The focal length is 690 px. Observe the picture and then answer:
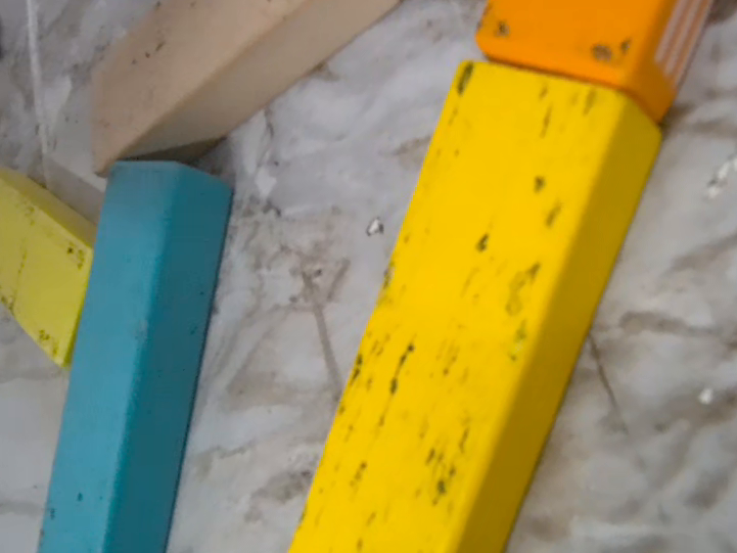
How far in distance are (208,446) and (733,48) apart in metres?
0.125

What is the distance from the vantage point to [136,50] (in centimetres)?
17.9

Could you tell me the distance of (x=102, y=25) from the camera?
0.230m

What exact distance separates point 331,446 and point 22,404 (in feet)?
0.494

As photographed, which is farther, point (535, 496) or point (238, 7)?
point (238, 7)

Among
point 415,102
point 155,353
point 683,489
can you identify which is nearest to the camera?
point 683,489

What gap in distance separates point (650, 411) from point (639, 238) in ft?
0.075

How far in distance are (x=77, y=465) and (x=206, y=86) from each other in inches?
3.28

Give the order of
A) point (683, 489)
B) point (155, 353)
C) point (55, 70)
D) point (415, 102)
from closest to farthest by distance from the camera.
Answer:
1. point (683, 489)
2. point (415, 102)
3. point (155, 353)
4. point (55, 70)

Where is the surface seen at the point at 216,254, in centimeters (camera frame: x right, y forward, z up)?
(-3.3, 16.4, 0.4)

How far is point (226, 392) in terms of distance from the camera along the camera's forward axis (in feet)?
0.513

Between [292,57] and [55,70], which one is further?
[55,70]

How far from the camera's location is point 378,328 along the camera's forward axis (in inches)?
4.19

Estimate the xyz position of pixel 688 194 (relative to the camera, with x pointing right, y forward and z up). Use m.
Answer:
(0.044, 0.090, 0.010)

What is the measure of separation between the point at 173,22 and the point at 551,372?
121mm

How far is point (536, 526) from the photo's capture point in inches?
3.78

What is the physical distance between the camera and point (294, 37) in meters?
0.145

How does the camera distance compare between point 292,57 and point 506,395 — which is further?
point 292,57

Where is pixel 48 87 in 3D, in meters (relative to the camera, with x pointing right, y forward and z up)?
(-0.099, 0.250, 0.055)

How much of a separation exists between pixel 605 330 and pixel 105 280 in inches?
4.69

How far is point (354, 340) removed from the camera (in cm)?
13.1

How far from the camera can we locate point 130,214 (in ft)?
0.548

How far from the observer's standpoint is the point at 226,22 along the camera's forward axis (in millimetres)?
154
